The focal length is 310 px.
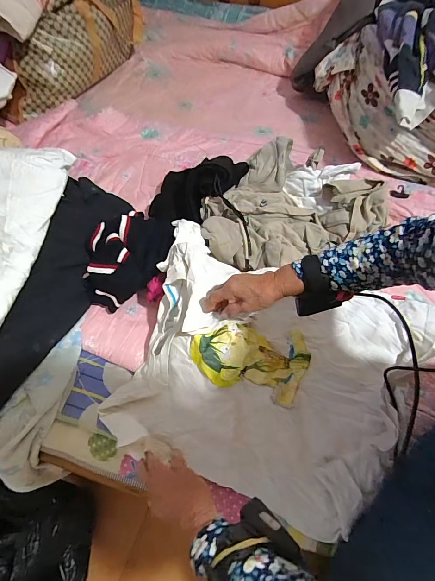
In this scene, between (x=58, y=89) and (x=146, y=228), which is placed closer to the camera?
(x=146, y=228)

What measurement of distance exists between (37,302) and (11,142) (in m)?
0.51

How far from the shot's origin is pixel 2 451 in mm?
549

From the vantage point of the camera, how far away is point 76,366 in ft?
2.05

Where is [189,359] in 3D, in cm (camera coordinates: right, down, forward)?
(-5.0, 12.5, 56.6)

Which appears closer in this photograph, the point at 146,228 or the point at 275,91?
the point at 146,228

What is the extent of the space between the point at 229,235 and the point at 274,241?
93 mm

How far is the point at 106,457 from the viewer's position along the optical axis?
1.806 feet

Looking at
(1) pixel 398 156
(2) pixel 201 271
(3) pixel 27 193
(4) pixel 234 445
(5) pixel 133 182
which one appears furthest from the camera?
(5) pixel 133 182

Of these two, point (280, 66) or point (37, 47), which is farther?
point (280, 66)

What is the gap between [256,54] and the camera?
1159mm

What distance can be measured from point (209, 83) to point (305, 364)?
3.569 feet

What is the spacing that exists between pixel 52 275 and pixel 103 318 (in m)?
0.14

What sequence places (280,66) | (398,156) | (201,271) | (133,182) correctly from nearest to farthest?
(201,271)
(398,156)
(133,182)
(280,66)

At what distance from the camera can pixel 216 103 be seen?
1.11m

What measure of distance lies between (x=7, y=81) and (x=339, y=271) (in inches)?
39.29

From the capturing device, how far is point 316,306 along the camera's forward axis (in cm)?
49.8

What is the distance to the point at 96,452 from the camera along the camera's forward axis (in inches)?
21.93

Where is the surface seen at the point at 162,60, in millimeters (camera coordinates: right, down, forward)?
(-216, -904, 1234)

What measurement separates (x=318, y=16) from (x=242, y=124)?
53.3cm

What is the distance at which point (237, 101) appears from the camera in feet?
3.61

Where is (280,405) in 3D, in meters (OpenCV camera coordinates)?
(0.106, 0.192, 0.526)

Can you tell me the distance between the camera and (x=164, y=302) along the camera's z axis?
621 mm
